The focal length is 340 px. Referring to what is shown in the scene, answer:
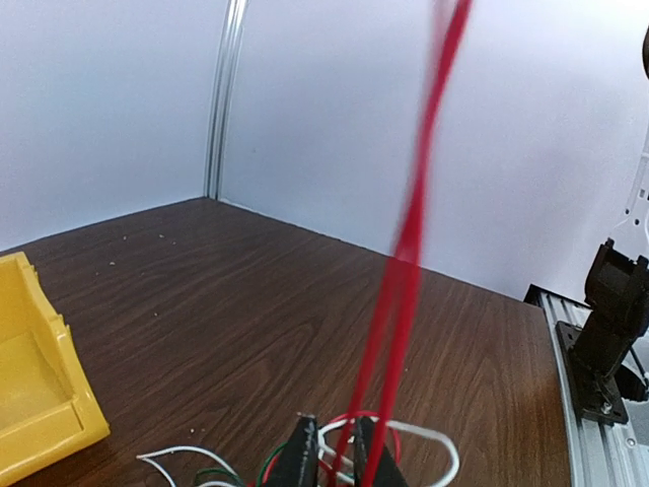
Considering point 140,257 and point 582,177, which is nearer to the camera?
point 140,257

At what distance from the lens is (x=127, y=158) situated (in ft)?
1.754

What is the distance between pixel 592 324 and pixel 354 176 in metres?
0.460

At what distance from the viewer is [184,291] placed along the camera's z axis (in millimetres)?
359

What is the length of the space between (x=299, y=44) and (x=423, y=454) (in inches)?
26.78

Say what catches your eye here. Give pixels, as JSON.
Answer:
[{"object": "white cable", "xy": [427, 432]}]

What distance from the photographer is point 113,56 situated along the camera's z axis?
42.7cm

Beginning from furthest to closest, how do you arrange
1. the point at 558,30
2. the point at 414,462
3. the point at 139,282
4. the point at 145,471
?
1. the point at 558,30
2. the point at 139,282
3. the point at 414,462
4. the point at 145,471

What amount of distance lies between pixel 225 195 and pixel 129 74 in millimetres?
360

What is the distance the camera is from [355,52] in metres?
0.545

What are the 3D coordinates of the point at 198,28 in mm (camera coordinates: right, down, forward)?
(-276, -459, 559)

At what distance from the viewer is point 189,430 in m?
0.198

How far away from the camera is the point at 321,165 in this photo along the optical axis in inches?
25.15

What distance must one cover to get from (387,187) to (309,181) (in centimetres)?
15.9

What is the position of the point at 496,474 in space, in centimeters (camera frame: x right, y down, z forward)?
(12.0, 16.2, 19.5)

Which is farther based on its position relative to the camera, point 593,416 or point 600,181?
point 600,181

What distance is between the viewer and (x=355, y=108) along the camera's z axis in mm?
578

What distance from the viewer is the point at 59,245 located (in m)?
0.390
